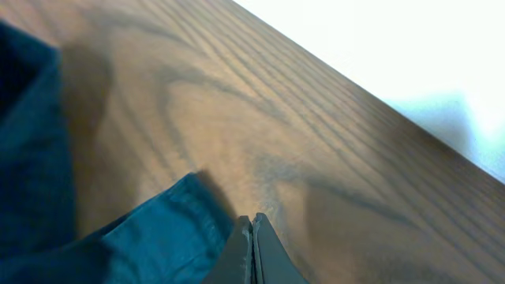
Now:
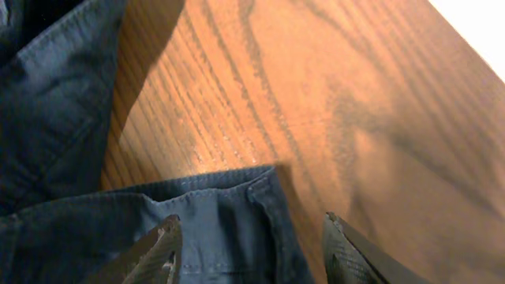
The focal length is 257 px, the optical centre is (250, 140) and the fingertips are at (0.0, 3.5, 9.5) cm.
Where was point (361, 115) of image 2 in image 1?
[279, 168]
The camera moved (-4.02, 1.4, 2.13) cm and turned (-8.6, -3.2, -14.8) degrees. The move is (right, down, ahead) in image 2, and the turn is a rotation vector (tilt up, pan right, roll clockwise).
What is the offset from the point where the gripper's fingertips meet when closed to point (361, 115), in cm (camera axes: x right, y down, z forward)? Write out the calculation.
Match in image 1: (279, 168)
Lens distortion: small
With the camera's turn undone = (279, 168) rotated by (8.6, 3.2, 14.8) degrees = (290, 138)
Disparity in x = 290 - 361 = -71 px
Pixels from centre = 290 - 250 = 40 px
Depth = (focal length * move right - pixels from centre * move ahead) / disparity = (257 * (-4.02) - 40 * 2.13) / (-71) = (-1033.14 - 85.2) / (-71) = -1118.34 / (-71) = 15.8 cm
Right of the camera = (x - centre x) * depth / focal length = (361 - 250) * 15.8 / 257 = 6.8 cm
Down from the camera = (y - centre y) * depth / focal length = (115 - 140) * 15.8 / 257 = -1.5 cm
Offset = (right, down, depth) - fingertips = (6.8, -1.5, 15.8) - (0.0, 3.5, 9.5) = (6.8, -5.0, 6.3) cm
Is that point where the fingertips would close? no
